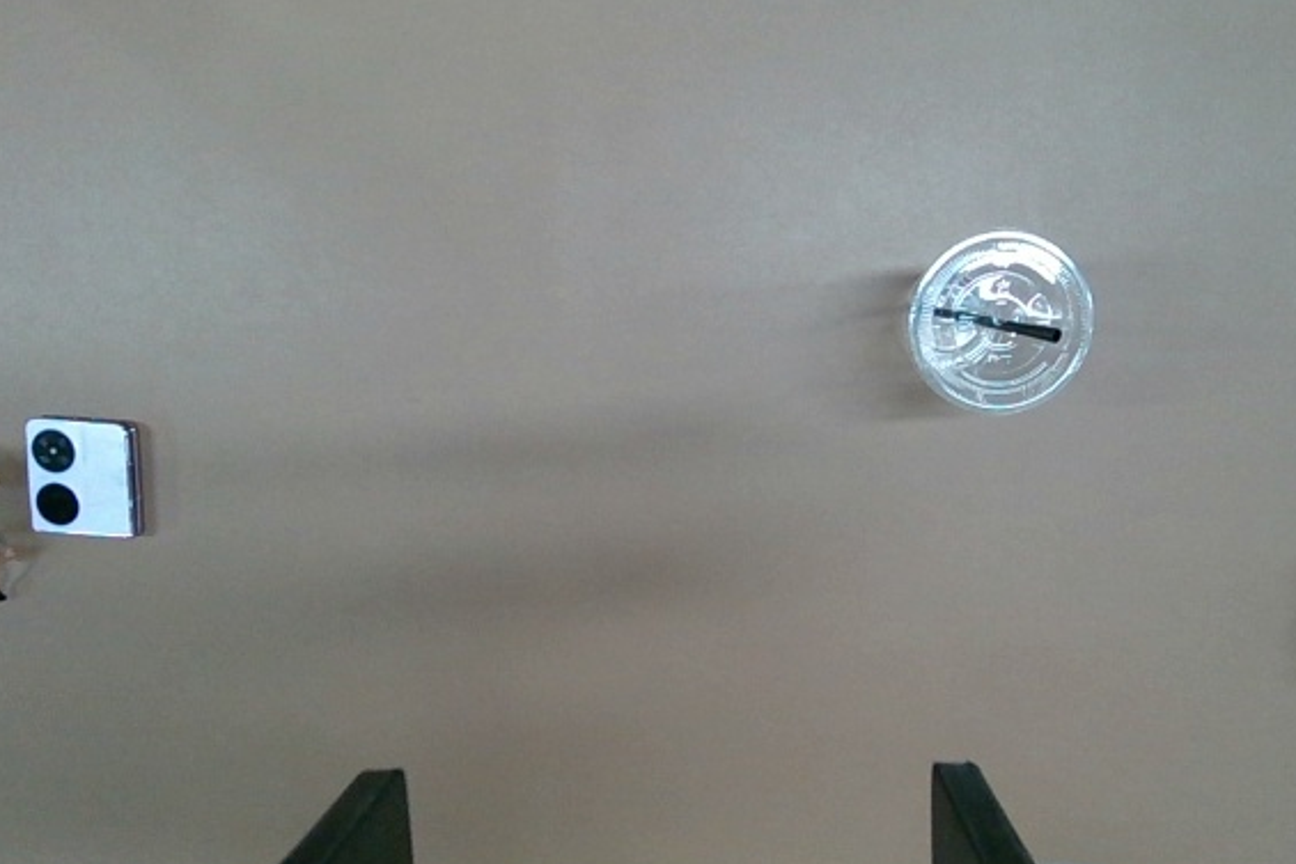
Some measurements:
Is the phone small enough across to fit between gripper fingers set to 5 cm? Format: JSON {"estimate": false}
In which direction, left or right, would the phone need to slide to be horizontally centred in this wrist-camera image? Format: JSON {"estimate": "right"}
